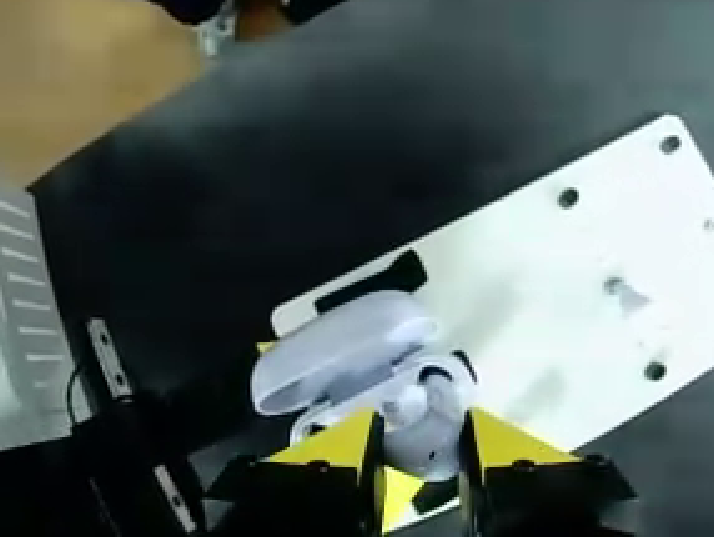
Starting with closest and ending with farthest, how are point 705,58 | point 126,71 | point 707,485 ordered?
point 707,485
point 705,58
point 126,71

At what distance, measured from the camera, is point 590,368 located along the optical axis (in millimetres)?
292

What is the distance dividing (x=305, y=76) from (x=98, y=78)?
1.266m

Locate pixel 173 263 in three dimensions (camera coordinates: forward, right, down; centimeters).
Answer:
(36.4, -13.2, -0.2)

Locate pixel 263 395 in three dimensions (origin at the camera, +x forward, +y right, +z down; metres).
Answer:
(0.119, -0.022, 0.029)

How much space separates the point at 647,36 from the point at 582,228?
0.158 meters

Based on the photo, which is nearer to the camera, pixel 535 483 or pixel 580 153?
pixel 535 483

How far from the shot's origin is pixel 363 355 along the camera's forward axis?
0.397ft

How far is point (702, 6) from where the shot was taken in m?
0.301

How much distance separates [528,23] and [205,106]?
24.2 cm

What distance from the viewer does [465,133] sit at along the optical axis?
0.330 metres

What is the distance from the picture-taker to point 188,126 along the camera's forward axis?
1.227ft

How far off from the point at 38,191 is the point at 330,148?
0.885 feet

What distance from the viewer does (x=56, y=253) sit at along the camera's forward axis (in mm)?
389

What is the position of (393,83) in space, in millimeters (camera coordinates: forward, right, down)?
(344, 23, -125)

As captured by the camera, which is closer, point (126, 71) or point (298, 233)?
point (298, 233)

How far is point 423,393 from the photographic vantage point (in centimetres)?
11.7

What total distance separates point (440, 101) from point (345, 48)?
8.1 cm

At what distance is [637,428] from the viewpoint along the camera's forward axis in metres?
0.288

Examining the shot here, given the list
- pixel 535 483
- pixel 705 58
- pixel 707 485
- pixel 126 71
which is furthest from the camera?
pixel 126 71

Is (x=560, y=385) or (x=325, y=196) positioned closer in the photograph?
(x=560, y=385)

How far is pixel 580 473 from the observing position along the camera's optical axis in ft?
0.276

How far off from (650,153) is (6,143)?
1.736 m
